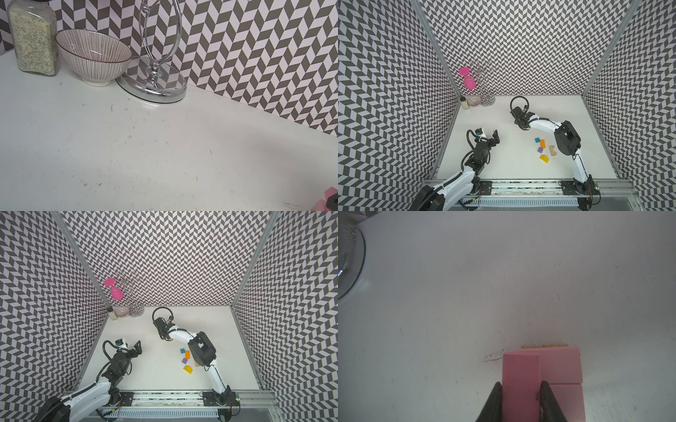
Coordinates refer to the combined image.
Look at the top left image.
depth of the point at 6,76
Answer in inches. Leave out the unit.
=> 14.8
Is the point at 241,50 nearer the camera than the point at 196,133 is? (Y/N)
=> N.
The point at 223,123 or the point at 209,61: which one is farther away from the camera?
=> point at 209,61
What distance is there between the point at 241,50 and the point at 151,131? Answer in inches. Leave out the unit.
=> 11.6
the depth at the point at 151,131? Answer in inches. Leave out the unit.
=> 13.7
